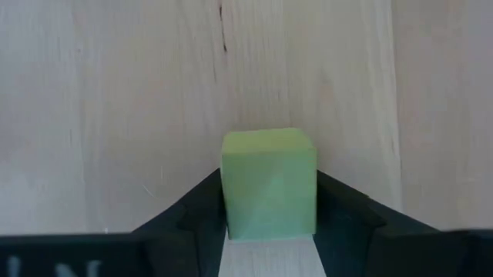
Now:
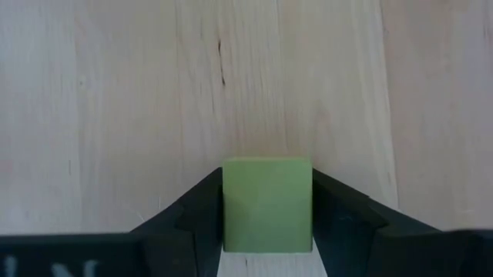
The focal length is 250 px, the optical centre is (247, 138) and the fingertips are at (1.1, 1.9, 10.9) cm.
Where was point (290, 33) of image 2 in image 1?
out of view
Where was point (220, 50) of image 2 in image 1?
[221, 14]
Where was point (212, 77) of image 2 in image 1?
[213, 43]
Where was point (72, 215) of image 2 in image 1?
[74, 192]
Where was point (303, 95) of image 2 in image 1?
[307, 62]
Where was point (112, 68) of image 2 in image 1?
[109, 35]
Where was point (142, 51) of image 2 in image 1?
[139, 16]
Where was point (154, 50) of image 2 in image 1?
[152, 15]
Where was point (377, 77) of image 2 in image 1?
[384, 41]
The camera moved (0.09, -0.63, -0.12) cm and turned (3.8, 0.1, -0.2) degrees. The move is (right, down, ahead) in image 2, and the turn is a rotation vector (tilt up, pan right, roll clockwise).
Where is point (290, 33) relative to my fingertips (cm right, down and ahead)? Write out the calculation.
In image 1: out of view, so can't triangulate
Depth by eye ≈ 11.1 cm
Right of the camera = (x - centre x) × depth / focal length = (290 - 247) × 11.1 / 250 = 1.9 cm
Down from the camera = (y - centre y) × depth / focal length = (33 - 138) × 11.1 / 250 = -4.7 cm
Offset = (right, down, depth) - fingertips = (1.9, -4.7, 11.1) - (1.1, 1.9, 10.9) = (0.8, -6.6, 0.2) cm
Would closing now pinch that exact spot? no
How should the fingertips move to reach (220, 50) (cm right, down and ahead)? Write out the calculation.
In image 1: (221, 14)
Lens distortion: small
Corrected for the turn = (221, 14) rotated by (-3.8, -0.1, 0.2) degrees = (222, 34)
Disparity in y = 34 - 50 = -16 px
Pixels from centre = 34 - 138 = -104 px
Depth = (focal length × move down - pixels from centre × move ahead) / disparity = (250 × (-0.63) - (-104) × (-0.12)) / (-16) = (-157.5 - 12.48) / (-16) = -169.98 / (-16) = 10.6 cm
Right of the camera = (x - centre x) × depth / focal length = (220 - 247) × 10.6 / 250 = -1.1 cm
Down from the camera = (y - centre y) × depth / focal length = (50 - 138) × 10.6 / 250 = -3.7 cm
Offset = (right, down, depth) - fingertips = (-1.1, -3.7, 10.6) - (1.1, 1.9, 10.9) = (-2.2, -5.6, -0.3) cm
Would closing now pinch that exact spot? no
